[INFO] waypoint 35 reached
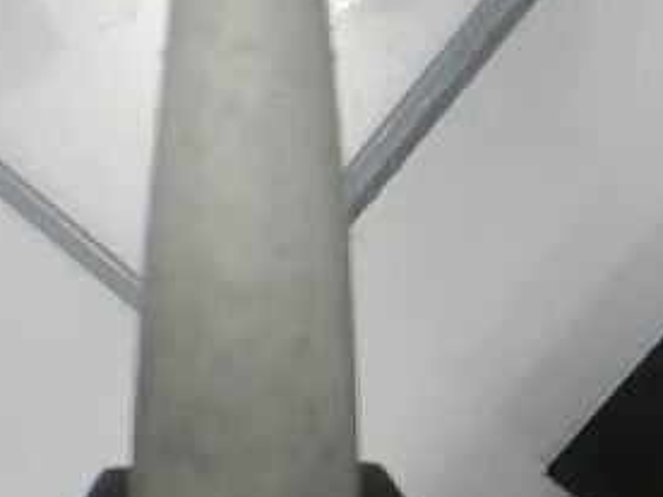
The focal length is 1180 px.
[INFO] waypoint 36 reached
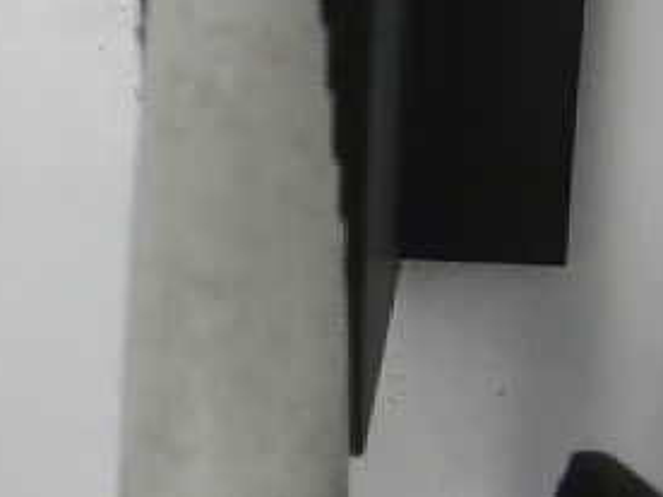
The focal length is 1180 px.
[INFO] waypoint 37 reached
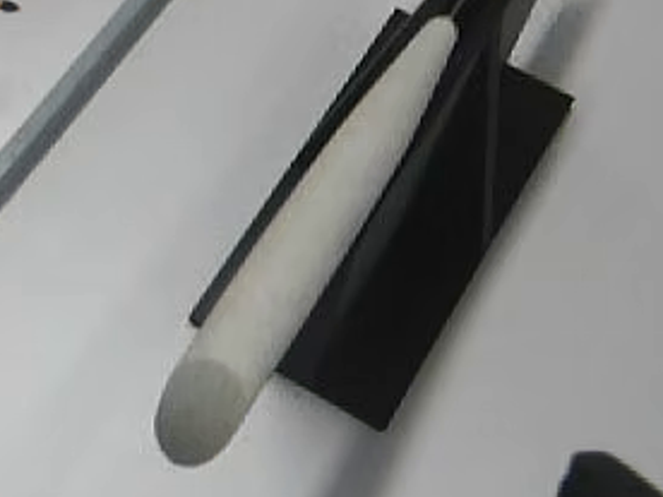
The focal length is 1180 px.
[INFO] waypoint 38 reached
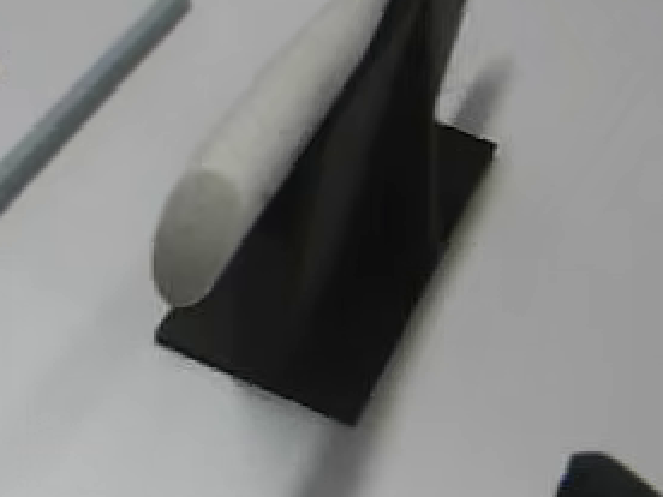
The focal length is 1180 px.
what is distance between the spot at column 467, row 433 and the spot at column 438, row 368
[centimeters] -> 2.8
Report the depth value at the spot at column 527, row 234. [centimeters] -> 47.5
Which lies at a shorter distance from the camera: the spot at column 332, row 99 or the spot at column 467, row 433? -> spot at column 332, row 99
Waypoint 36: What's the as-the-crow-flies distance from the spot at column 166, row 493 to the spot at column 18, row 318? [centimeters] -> 15.8
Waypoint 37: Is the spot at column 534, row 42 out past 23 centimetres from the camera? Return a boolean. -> True
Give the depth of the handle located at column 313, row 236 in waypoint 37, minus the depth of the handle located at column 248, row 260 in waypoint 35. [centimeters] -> 18.1
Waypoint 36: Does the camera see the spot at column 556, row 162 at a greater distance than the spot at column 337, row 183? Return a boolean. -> True
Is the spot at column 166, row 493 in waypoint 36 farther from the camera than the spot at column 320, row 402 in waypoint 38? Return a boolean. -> False
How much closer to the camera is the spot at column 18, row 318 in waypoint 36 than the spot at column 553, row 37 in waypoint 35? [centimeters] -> 7.3
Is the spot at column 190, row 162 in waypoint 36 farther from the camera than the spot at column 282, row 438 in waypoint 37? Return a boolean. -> False
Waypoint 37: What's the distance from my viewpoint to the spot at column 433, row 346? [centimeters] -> 41.9
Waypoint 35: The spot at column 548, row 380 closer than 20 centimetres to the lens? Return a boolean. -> False
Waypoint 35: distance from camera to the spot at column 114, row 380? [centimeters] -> 32.5
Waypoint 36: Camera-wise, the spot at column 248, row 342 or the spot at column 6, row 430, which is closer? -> spot at column 248, row 342
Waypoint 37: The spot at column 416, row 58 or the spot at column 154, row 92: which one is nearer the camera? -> spot at column 416, row 58
